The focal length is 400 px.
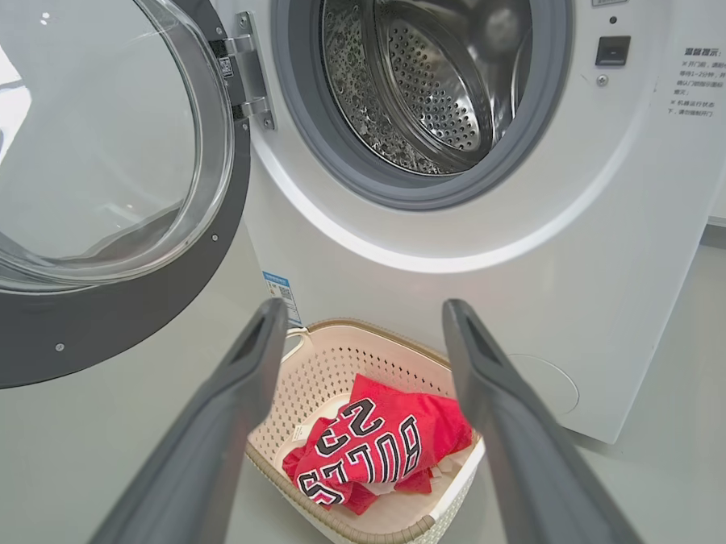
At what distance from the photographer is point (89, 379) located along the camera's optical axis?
27.76 inches

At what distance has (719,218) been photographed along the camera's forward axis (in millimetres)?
815

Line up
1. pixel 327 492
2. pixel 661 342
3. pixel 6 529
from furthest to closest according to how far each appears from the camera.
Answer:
1. pixel 661 342
2. pixel 6 529
3. pixel 327 492

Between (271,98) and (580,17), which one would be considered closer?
(580,17)

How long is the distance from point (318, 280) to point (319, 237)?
78 millimetres

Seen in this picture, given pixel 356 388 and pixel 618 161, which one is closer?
pixel 618 161

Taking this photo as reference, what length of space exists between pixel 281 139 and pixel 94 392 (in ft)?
1.848

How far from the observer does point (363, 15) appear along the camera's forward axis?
0.727 m

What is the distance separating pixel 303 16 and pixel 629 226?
1.350 feet

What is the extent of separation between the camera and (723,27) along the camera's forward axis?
26.2 centimetres

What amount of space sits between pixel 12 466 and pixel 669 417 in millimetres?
979

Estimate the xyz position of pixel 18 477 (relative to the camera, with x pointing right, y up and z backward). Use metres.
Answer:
(-0.518, -0.308, -0.537)

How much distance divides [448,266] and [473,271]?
1.36 inches

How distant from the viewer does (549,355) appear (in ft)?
1.505

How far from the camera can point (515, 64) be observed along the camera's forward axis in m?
0.667

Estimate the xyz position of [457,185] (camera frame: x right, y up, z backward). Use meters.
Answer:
(0.099, 0.091, -0.429)

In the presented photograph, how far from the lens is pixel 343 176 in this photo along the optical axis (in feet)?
1.660

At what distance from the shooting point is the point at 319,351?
21.99 inches

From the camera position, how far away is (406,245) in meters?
0.507

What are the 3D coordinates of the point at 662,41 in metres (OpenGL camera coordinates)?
(0.207, 0.160, -0.285)

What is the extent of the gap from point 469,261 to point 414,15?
1.669 ft

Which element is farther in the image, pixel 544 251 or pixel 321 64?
pixel 321 64

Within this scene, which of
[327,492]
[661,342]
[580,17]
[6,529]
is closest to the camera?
[580,17]
